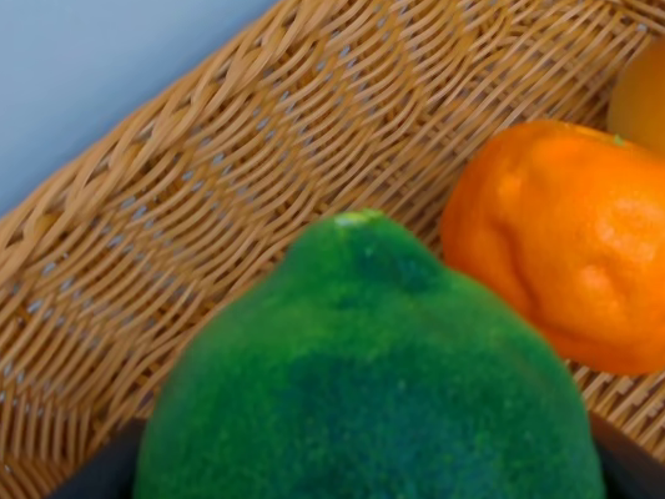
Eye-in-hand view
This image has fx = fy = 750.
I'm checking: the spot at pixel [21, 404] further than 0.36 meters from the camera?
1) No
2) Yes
1)

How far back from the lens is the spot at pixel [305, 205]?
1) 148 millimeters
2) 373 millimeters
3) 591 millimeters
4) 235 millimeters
4)

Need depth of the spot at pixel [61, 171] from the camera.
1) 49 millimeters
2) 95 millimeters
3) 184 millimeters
3)

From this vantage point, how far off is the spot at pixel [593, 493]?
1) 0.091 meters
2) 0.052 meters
1)

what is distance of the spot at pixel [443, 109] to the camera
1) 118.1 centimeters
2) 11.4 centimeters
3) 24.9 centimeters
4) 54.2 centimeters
3)

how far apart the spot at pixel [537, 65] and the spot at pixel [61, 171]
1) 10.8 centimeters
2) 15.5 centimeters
2)

